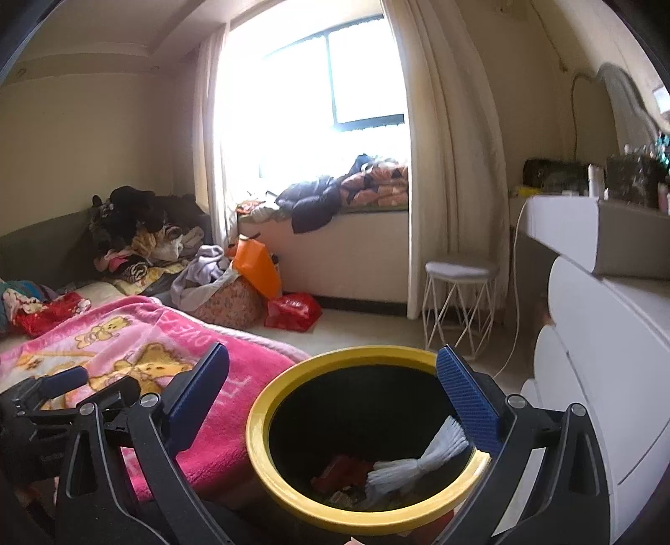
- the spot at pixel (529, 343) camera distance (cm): 90.8
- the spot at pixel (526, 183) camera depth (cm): 96.6
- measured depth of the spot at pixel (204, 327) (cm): 52.2
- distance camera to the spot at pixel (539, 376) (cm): 51.0
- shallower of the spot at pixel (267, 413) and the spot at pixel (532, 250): spot at pixel (267, 413)
